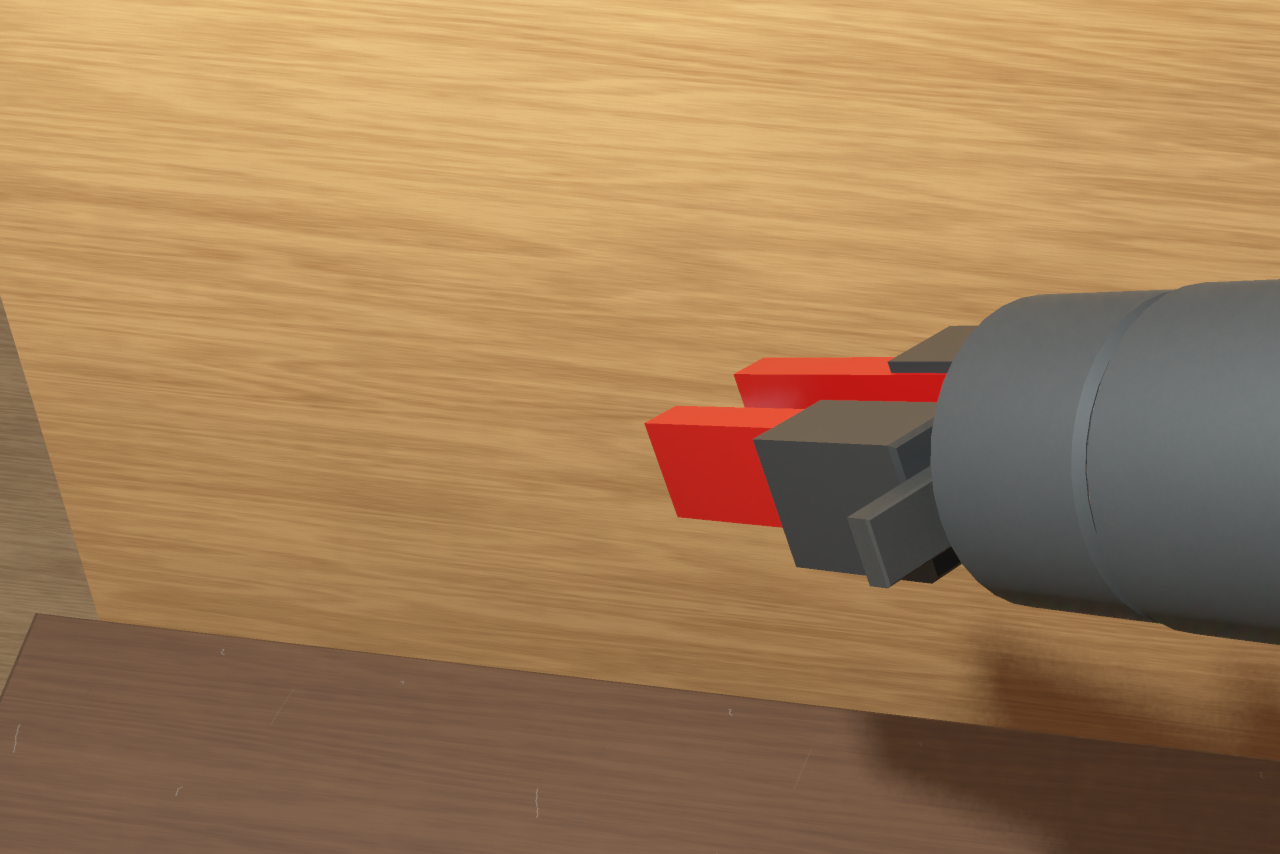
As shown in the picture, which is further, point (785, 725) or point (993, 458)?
point (785, 725)

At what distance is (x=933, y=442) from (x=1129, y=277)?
26.0cm

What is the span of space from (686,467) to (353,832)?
0.26 metres

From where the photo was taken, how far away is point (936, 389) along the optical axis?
43.8cm

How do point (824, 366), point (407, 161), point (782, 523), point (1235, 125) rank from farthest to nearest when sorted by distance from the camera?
1. point (407, 161)
2. point (1235, 125)
3. point (824, 366)
4. point (782, 523)

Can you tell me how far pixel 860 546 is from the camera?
1.272 ft

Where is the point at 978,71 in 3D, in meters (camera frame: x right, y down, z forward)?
(0.094, -0.098, 0.580)

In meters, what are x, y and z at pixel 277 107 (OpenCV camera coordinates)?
(-0.108, -0.095, 0.625)

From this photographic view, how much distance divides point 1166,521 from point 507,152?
324mm

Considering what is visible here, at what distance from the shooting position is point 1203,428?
337 millimetres

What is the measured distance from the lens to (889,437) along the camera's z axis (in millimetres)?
399

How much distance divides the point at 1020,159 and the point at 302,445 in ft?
0.92

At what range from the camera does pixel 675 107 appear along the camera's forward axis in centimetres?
60.4

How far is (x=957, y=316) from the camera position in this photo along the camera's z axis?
64.9cm

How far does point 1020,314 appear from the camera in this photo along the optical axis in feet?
1.28

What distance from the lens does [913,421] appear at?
0.40m

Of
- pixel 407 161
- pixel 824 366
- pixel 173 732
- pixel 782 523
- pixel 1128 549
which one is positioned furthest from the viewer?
pixel 173 732

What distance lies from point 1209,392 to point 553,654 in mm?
496

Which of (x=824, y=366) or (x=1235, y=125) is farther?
(x=1235, y=125)

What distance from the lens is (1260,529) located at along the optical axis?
329 mm

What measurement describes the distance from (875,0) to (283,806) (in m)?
0.32

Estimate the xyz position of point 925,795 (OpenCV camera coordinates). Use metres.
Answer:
(0.094, 0.121, 0.687)
